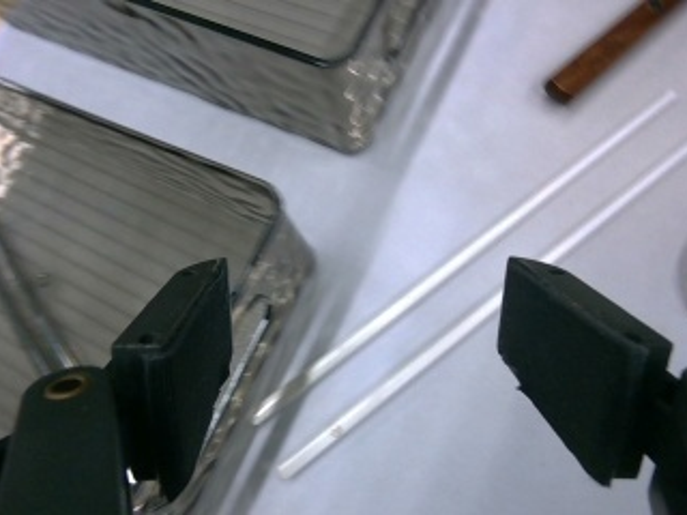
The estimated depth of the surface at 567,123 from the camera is 22.6 centimeters.
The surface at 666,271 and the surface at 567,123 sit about 8.1 centimeters from each other.
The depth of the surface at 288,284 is 19.8 centimeters.
